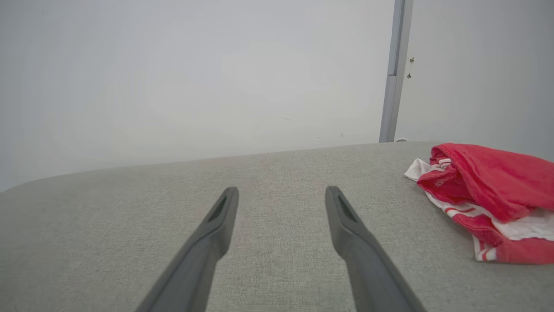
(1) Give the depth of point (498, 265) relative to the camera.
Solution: 18.6 cm
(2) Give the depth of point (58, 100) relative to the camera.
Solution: 56.6 cm
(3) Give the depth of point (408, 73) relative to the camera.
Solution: 58.0 cm
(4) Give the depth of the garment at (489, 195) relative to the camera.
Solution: 20.6 cm
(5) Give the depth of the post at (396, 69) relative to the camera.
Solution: 56.8 cm
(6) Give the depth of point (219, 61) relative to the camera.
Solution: 52.4 cm
